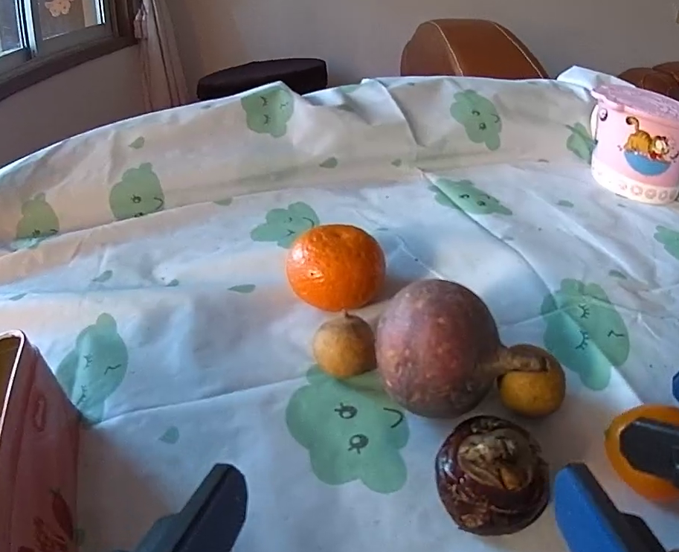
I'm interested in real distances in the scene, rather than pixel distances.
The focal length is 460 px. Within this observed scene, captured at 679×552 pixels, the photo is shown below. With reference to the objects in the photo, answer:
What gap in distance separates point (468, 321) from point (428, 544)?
7.2cm

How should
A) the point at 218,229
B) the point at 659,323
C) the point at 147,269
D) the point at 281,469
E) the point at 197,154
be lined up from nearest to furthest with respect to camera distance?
1. the point at 281,469
2. the point at 659,323
3. the point at 147,269
4. the point at 218,229
5. the point at 197,154

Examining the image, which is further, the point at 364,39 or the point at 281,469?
the point at 364,39

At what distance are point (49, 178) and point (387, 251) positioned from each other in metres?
0.28

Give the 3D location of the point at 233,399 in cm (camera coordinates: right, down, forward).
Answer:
(-4.3, 4.8, 17.4)

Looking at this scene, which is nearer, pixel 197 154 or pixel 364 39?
pixel 197 154

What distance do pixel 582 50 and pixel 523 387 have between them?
261.1 cm

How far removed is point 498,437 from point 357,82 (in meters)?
2.43

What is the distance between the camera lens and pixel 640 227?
27.8 centimetres

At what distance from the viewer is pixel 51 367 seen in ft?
0.65

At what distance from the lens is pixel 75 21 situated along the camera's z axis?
155.1cm

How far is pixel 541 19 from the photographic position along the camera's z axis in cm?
198.0

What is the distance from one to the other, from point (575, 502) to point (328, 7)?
247.1 cm

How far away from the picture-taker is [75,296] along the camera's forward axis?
9.41 inches

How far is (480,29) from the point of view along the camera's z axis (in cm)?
125.3

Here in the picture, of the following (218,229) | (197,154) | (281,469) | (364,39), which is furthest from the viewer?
(364,39)

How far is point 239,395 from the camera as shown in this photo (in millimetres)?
175

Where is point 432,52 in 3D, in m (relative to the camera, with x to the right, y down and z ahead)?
(0.282, -0.760, 1.374)

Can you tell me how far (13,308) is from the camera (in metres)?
0.23

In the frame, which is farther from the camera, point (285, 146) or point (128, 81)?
point (128, 81)

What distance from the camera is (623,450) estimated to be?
11.3 centimetres

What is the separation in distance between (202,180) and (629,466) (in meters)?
0.32

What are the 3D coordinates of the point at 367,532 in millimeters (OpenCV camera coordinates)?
(7, 79, 126)
